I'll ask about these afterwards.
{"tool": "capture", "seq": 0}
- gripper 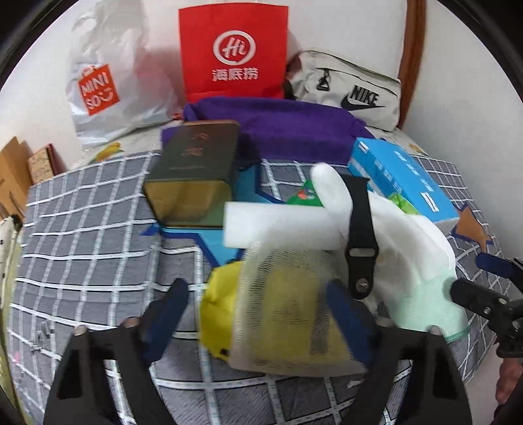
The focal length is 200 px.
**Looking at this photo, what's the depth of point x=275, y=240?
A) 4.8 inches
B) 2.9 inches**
A)

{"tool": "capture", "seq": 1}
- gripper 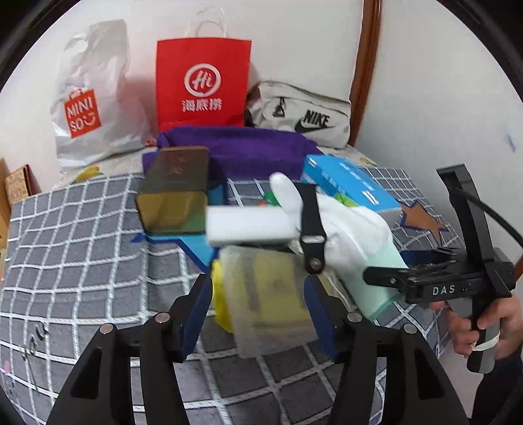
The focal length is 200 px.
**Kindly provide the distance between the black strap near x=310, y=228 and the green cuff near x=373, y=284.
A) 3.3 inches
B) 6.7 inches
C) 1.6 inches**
A)

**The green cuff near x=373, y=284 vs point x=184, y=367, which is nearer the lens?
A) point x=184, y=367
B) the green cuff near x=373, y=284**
A)

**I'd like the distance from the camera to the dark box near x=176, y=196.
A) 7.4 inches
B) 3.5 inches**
A)

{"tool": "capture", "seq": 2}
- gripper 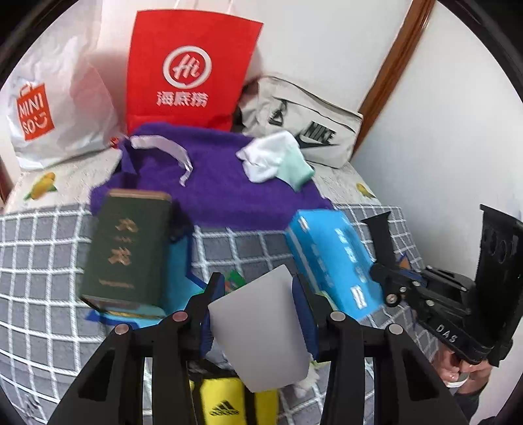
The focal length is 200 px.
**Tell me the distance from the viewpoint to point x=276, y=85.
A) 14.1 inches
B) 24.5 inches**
A)

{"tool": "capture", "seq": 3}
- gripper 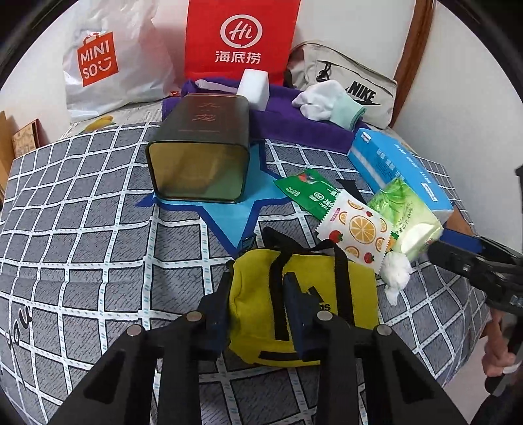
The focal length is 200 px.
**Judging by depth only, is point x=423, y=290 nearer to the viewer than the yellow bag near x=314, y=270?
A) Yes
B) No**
B)

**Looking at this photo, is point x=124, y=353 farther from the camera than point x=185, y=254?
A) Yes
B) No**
B)

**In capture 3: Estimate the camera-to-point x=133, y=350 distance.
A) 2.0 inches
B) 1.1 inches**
A)

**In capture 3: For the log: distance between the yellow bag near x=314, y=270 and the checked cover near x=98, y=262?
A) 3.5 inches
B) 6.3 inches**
B)

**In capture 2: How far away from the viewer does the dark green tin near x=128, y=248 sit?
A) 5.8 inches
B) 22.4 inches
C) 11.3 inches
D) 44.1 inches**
A)

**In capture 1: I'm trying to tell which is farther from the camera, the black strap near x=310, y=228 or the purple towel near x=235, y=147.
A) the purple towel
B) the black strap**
A)

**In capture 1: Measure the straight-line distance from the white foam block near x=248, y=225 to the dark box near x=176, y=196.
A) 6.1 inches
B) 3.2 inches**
B)

